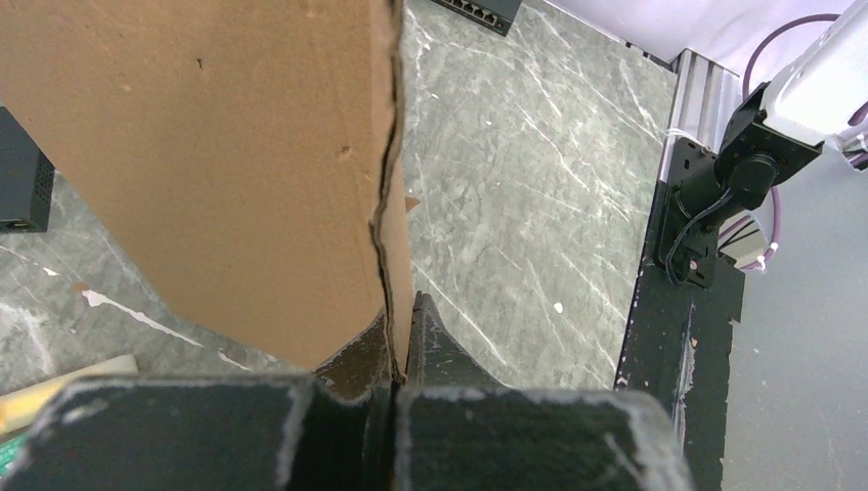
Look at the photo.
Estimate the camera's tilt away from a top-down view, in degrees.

29

